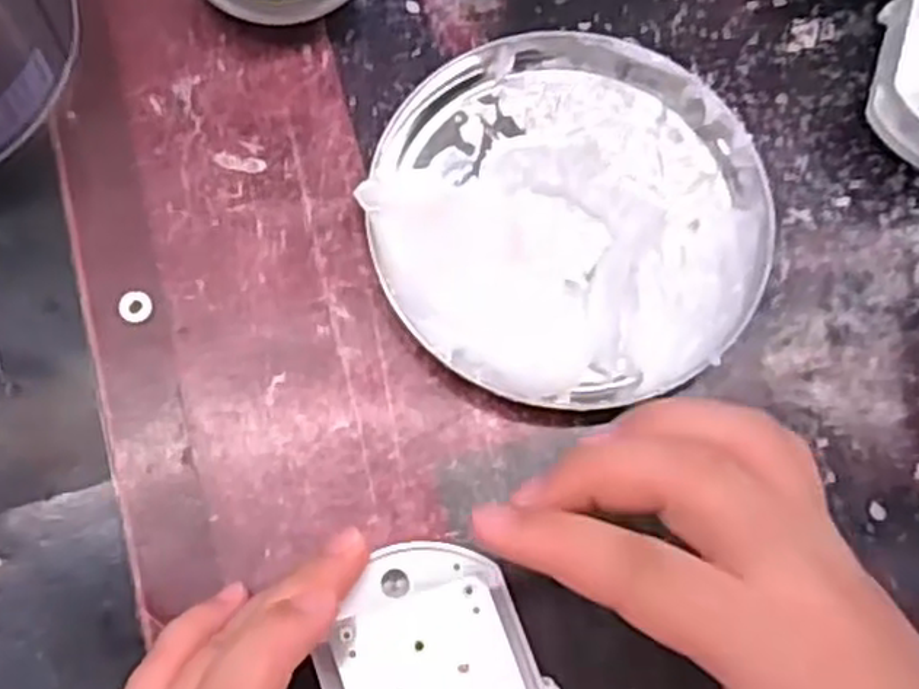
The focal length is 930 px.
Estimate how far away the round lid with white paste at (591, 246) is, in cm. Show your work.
Edges: (364, 222), (776, 222)
Real span ~ 13.4 cm
Span in the image = 776 - 364 = 412 px
Depth = focal length * real span / span in the image = 930 * 13.4 / 412 = 30.2 cm
